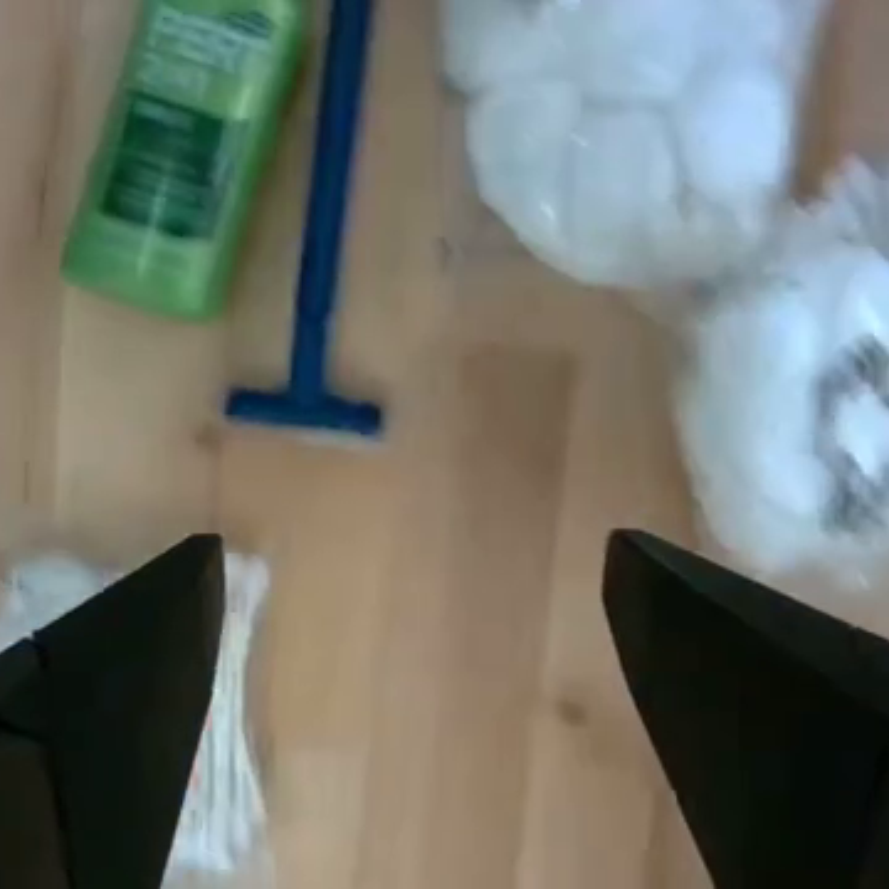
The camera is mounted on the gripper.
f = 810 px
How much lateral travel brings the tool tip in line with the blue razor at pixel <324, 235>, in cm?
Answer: About 1.8 centimeters to the left.
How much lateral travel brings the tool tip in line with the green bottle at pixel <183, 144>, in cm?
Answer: About 4.9 centimeters to the left.
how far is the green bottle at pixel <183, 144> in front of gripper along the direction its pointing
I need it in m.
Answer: 0.095 meters in the pointing direction.
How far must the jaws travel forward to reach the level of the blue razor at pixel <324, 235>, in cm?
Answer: About 10.7 centimeters, forward only.
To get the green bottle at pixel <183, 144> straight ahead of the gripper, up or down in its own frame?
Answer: It's up in the gripper's frame.
